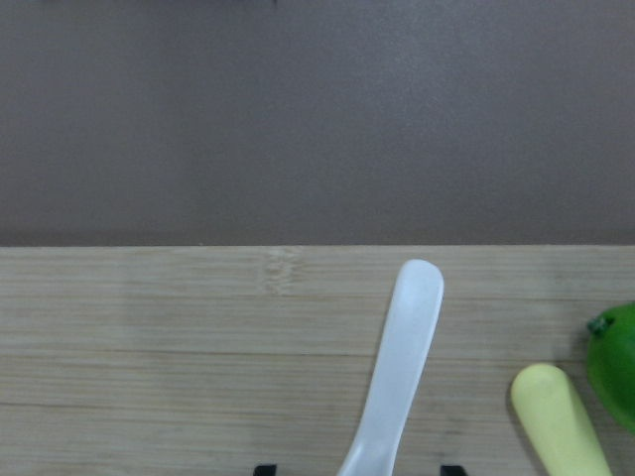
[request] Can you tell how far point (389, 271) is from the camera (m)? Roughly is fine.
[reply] 0.17 m
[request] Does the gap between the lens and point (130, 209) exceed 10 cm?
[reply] yes
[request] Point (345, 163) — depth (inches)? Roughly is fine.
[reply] 8 in
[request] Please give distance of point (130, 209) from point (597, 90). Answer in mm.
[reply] 203 mm
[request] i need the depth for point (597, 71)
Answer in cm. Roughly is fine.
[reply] 19 cm
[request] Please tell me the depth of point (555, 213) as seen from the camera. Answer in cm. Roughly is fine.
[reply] 19 cm
